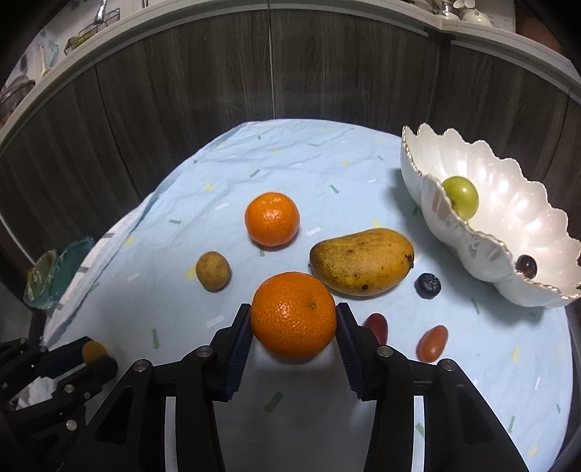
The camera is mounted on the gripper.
Please check if the mandarin located at (293,318)'s width goes beyond 20 mm. (yes/no)
Yes.
which of the pale blue confetti-print cloth and the mandarin located at (293,318) does the camera see from farther away
The pale blue confetti-print cloth.
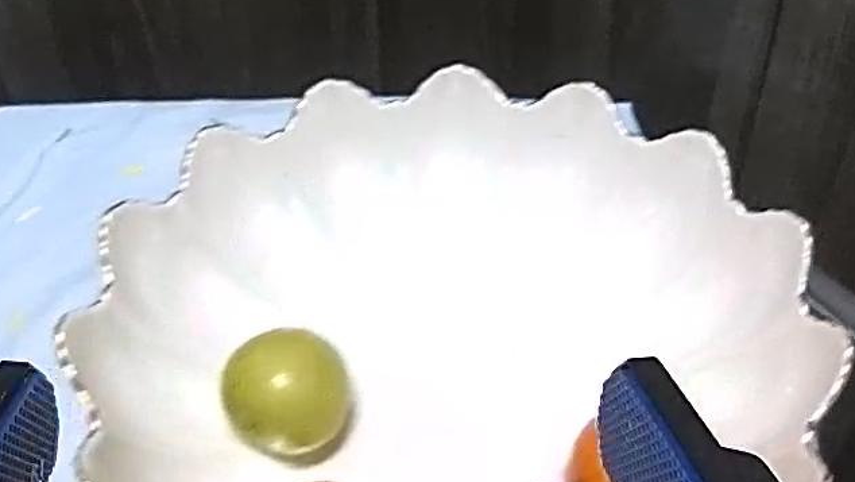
Please check if the green grape located at (287,392)'s width goes beyond 100 mm. (yes/no)
No.
which of the green grape located at (287,392) and the white scalloped bowl does the camera see from farther away
The white scalloped bowl.
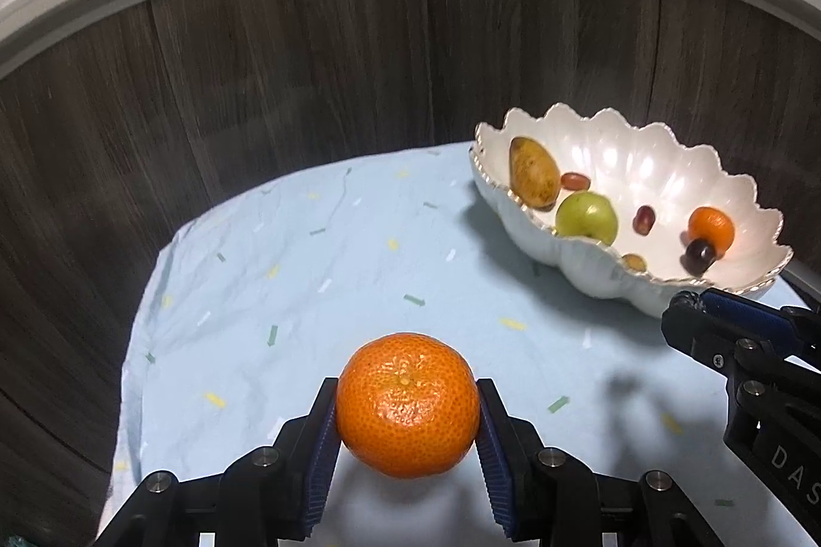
which of the mandarin located at (406,399) and the light blue cloth does the camera see from farther away
The light blue cloth.
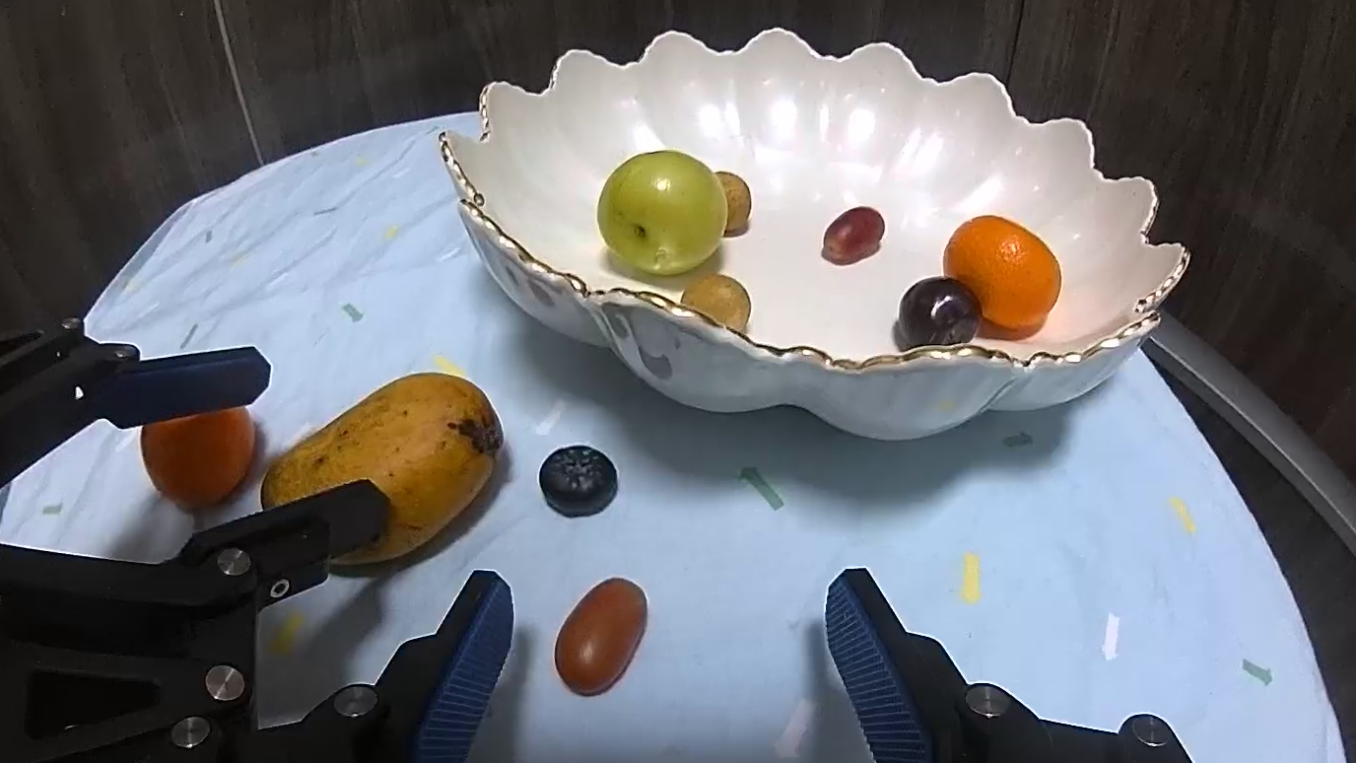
which of the dark plum located at (939,312) and the small red oval fruit located at (599,637) does the camera see from farther away
The dark plum.
